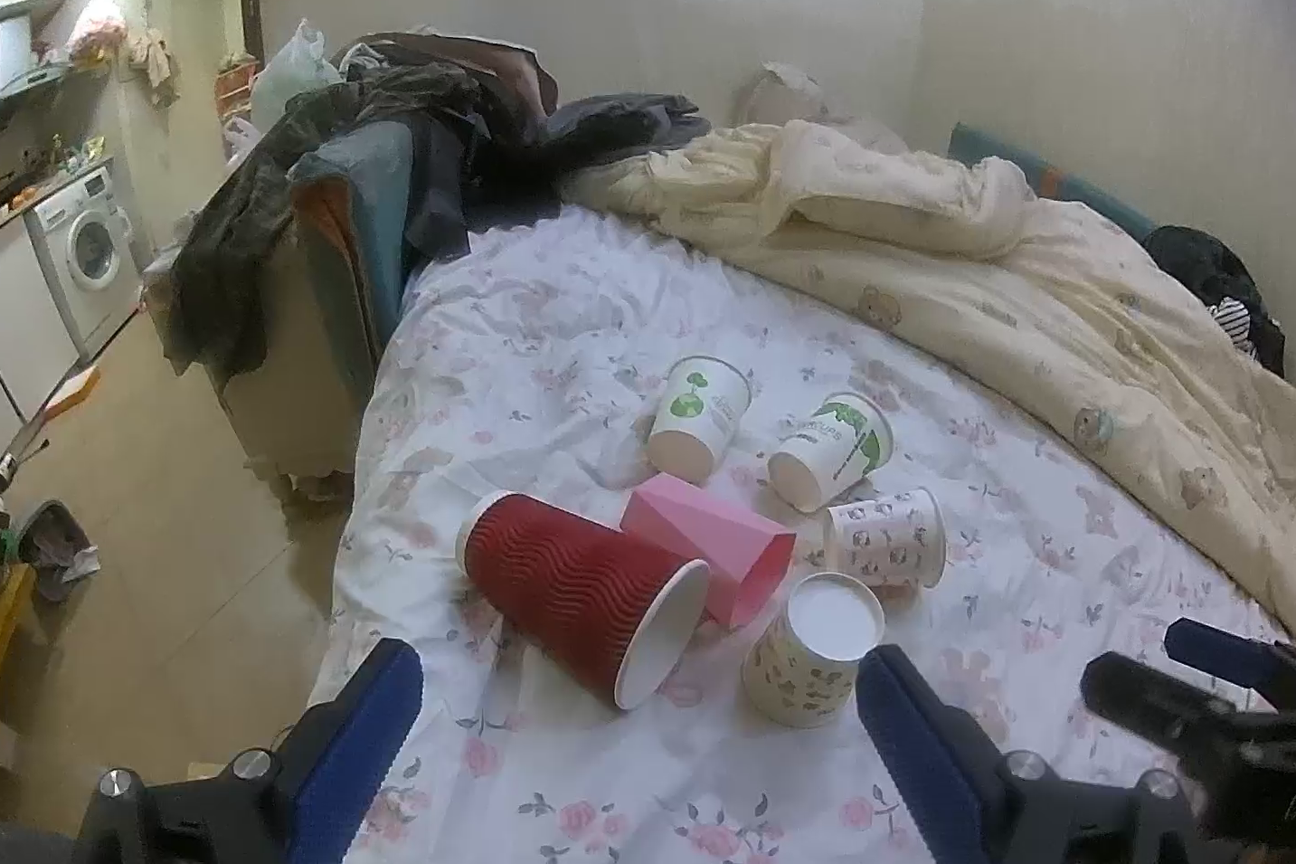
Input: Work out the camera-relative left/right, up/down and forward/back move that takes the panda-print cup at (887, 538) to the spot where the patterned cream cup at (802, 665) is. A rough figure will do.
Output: Left by 3 inches; down by 2 inches; back by 3 inches
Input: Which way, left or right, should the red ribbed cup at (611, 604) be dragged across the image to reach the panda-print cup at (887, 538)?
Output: Right
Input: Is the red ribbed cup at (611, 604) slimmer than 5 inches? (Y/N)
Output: Y
